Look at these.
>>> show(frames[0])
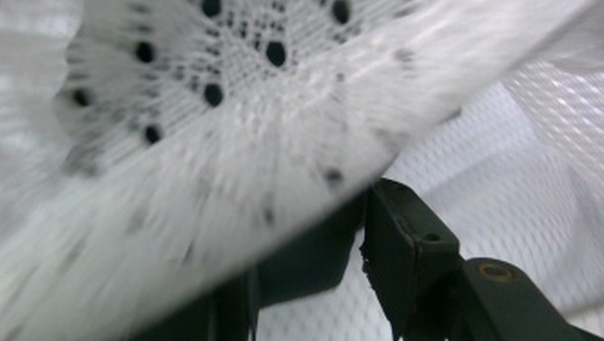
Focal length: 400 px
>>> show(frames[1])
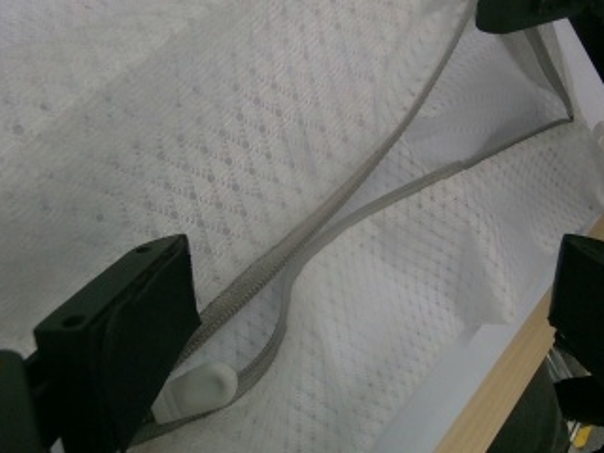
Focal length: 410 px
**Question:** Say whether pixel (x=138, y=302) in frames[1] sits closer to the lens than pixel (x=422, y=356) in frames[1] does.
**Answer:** yes

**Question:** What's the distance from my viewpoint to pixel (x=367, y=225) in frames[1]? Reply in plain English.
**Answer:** The camera sees pixel (x=367, y=225) in frames[1] at a depth of 20.3 cm.

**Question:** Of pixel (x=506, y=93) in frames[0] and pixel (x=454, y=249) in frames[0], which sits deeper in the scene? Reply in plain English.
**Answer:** In terms of distance to the camera, between pixel (x=506, y=93) in frames[0] and pixel (x=454, y=249) in frames[0] the larger belongs to pixel (x=506, y=93) in frames[0].

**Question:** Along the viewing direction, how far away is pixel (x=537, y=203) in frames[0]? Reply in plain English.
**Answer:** From where the picture was taken, pixel (x=537, y=203) in frames[0] is about 21.6 cm away.

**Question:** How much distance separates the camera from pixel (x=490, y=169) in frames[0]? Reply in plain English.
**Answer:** Pixel (x=490, y=169) in frames[0] has a depth from the camera of 21.3 cm.

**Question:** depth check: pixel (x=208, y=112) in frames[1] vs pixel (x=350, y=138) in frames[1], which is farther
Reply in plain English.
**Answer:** Comparing pixel (x=350, y=138) in frames[1] and pixel (x=208, y=112) in frames[1], the more distant object is pixel (x=350, y=138) in frames[1].

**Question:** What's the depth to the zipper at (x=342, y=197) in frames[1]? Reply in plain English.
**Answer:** The zipper at (x=342, y=197) in frames[1] lies at roughly 19.9 cm from the camera.

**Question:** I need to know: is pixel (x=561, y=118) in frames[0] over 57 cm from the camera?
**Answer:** no

